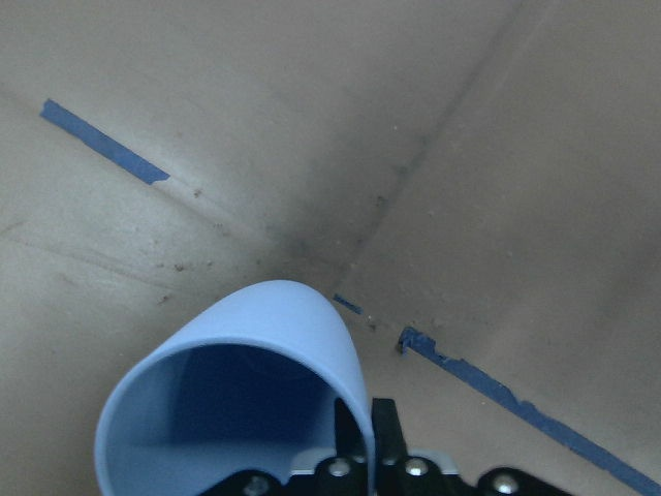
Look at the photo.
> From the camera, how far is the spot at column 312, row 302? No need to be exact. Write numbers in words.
twenty-two centimetres
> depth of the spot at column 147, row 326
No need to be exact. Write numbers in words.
twenty-six centimetres
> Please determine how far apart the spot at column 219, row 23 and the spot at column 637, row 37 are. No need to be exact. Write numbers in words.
twenty-one centimetres
